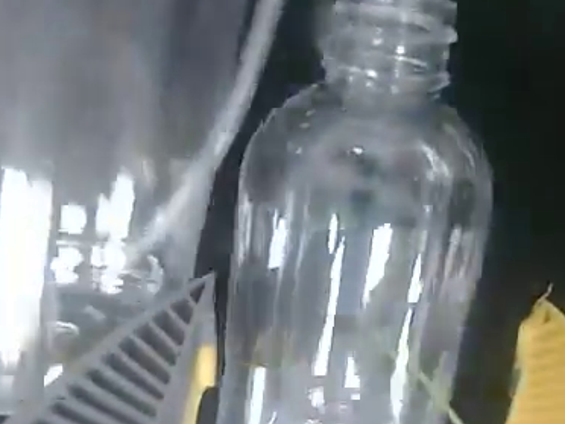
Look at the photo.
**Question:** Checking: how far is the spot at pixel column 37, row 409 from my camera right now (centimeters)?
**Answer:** Roughly 9.5 centimeters from the viewpoint.

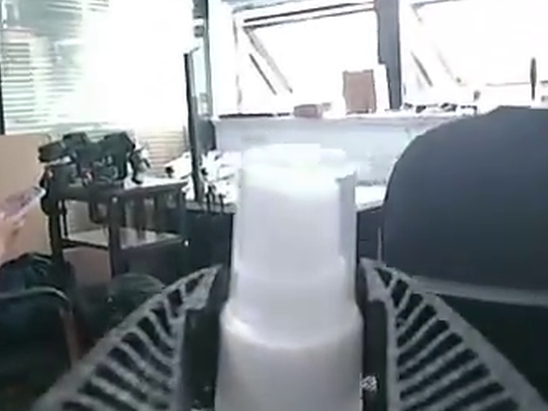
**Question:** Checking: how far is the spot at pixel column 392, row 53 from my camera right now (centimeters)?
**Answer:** Roughly 260.0 centimeters from the viewpoint.

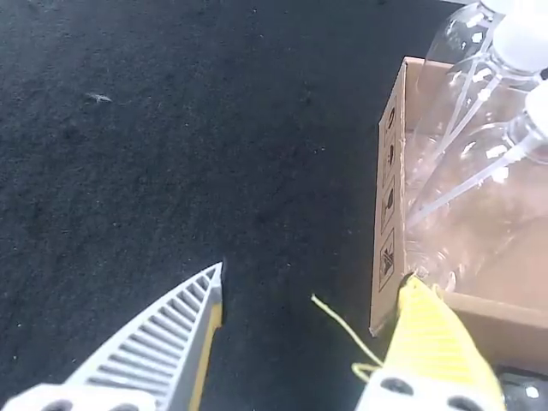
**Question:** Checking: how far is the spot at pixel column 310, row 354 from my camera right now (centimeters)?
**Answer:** Roughly 18.2 centimeters from the viewpoint.

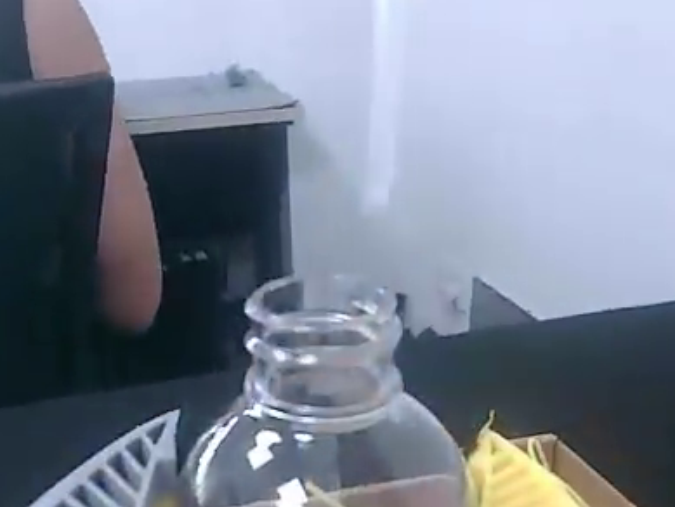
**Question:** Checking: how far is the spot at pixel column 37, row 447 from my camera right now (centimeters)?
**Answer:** Roughly 41.5 centimeters from the viewpoint.

